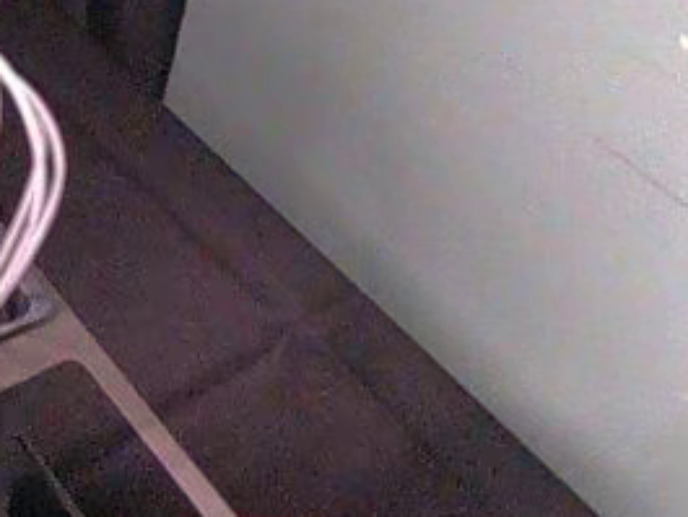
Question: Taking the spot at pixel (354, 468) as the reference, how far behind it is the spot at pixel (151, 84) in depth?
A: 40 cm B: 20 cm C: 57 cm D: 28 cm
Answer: C

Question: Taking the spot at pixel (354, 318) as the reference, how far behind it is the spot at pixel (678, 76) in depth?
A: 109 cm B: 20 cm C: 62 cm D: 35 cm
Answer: B

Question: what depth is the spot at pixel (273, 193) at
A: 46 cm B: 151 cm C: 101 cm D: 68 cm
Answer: C

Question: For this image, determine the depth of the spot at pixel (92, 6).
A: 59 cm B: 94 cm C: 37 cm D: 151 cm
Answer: B

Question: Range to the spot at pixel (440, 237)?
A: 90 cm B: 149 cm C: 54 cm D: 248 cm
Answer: A

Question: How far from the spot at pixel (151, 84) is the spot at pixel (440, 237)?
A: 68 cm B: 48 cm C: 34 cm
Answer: C

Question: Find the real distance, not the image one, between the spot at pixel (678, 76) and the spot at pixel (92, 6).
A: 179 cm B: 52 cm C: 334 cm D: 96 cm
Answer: B

